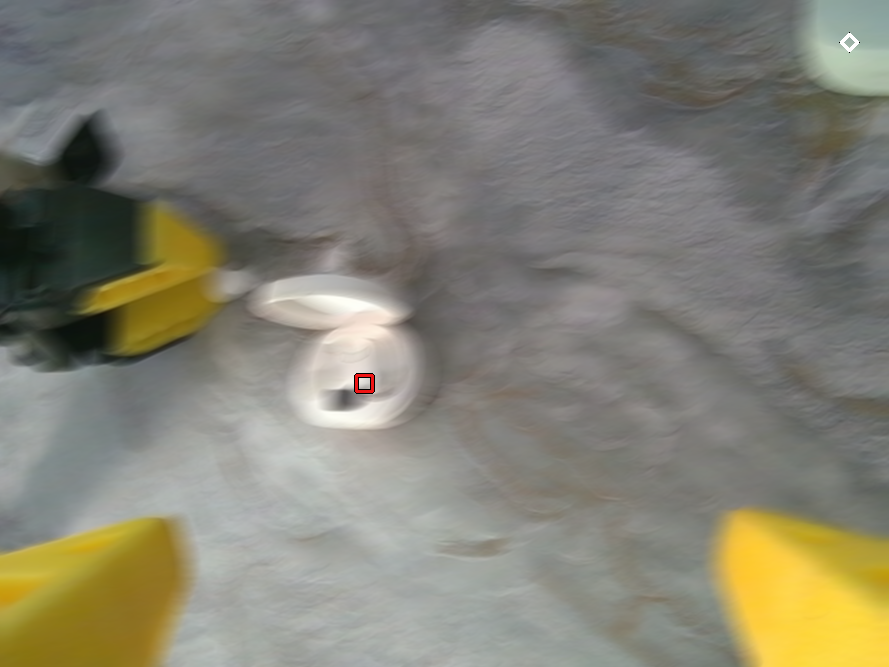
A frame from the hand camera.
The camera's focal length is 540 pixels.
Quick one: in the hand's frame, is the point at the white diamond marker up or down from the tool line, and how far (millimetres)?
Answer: 81 mm up
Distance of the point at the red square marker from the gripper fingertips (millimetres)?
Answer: 115 mm
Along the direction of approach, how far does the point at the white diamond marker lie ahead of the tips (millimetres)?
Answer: 90 mm
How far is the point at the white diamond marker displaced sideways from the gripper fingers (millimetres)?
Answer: 104 mm right
